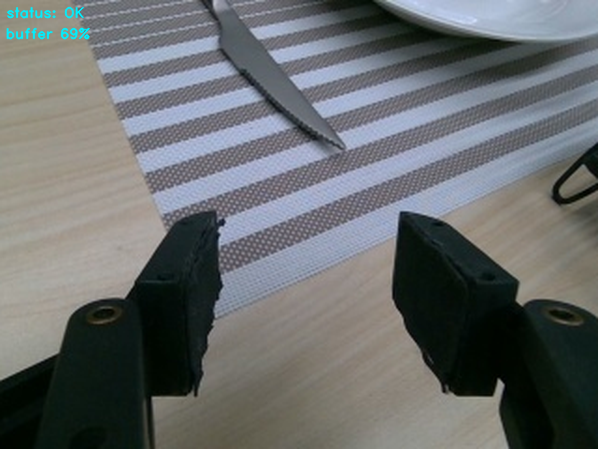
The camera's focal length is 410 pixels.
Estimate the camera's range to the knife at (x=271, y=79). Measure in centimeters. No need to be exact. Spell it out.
twenty-one centimetres
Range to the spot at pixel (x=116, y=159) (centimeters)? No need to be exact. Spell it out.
seventeen centimetres
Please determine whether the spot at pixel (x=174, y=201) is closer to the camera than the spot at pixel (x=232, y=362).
no
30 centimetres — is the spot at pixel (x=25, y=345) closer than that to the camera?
yes
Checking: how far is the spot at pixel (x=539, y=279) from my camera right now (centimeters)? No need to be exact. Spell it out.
eighteen centimetres
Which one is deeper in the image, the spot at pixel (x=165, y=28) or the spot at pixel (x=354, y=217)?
the spot at pixel (x=165, y=28)
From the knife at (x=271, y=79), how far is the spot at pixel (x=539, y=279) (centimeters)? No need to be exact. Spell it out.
sixteen centimetres
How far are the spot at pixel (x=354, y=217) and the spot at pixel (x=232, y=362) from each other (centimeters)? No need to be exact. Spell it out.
eight centimetres
